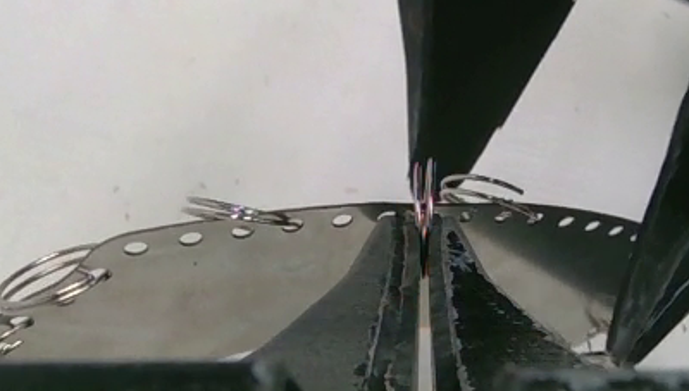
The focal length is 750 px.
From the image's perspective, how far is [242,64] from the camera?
0.415 m

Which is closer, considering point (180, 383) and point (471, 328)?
point (180, 383)

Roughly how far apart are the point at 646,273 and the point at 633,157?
222mm

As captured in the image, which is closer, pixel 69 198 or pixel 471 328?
pixel 471 328

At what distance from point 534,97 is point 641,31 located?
0.080 m

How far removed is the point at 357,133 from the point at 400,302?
284 mm

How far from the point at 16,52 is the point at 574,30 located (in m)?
0.314

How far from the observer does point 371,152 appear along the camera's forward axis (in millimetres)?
372

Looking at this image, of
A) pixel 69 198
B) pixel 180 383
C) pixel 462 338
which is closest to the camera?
pixel 180 383

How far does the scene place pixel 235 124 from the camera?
0.392 m

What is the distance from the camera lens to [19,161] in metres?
0.393

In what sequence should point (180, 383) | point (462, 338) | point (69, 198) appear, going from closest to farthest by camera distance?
point (180, 383) → point (462, 338) → point (69, 198)

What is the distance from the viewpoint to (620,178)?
0.347 meters

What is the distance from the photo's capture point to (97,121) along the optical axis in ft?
1.322

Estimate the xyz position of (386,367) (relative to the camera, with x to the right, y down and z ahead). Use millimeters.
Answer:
(5, 18, 79)

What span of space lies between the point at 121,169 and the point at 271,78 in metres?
0.089

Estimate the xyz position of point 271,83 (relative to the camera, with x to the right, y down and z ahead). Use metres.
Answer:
(-0.038, -0.060, 0.405)

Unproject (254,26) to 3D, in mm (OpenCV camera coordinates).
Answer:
(-51, -96, 429)

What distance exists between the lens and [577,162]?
0.355m

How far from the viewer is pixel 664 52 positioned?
0.389 meters

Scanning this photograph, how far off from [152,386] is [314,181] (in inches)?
13.05

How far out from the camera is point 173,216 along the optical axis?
36.5 cm
